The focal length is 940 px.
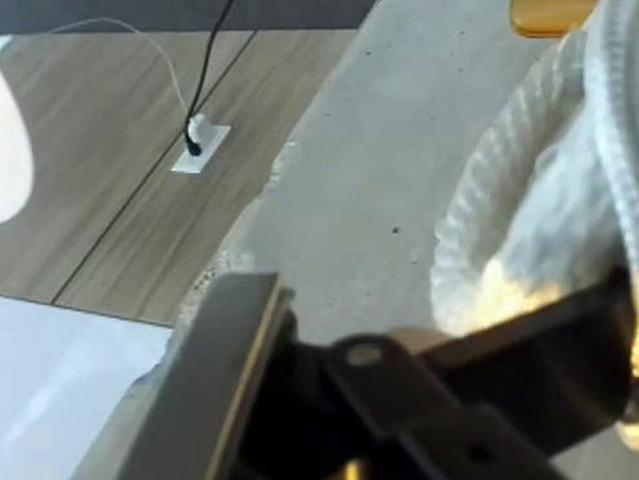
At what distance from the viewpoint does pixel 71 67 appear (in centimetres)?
267.8

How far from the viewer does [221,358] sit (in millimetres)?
122

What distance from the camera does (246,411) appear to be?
0.364 feet

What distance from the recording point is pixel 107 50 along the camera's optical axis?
2.653m

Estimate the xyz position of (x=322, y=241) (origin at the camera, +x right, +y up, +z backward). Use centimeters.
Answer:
(0.4, -0.1, -89.1)

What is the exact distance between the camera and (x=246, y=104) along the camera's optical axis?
2213 mm

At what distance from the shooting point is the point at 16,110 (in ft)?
3.582

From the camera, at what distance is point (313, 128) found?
1.011m

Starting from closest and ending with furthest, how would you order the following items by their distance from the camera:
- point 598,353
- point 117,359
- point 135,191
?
point 598,353
point 117,359
point 135,191

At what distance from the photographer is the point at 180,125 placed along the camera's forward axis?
2.277m

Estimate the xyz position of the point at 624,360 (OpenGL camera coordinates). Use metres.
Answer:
(0.048, -0.019, -0.145)

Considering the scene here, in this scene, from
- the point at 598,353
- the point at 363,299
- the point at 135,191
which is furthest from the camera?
the point at 135,191

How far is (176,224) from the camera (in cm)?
205.5

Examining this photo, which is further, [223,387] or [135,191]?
[135,191]

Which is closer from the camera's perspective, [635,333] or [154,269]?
[635,333]

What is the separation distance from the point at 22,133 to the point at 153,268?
0.892m

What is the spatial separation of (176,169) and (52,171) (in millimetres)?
395

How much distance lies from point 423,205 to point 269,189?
19.1 cm

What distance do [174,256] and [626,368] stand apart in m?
1.877

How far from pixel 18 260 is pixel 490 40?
1.545 meters

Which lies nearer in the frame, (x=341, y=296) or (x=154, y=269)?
(x=341, y=296)

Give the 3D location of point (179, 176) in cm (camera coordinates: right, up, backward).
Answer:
(-30.6, 14.2, -215.2)

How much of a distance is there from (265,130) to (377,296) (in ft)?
4.422
